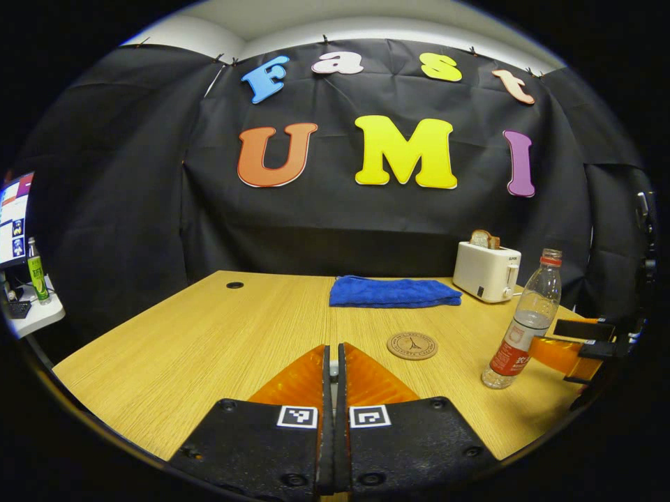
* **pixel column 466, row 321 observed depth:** 15.5 in
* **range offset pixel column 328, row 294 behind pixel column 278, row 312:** 4.9 in
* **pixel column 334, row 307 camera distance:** 19.4 in
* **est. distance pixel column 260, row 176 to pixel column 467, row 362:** 32.7 in
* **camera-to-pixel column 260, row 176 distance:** 28.3 in
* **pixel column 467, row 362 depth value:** 10.2 in
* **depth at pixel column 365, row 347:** 13.0 in
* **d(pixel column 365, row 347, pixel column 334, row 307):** 6.9 in
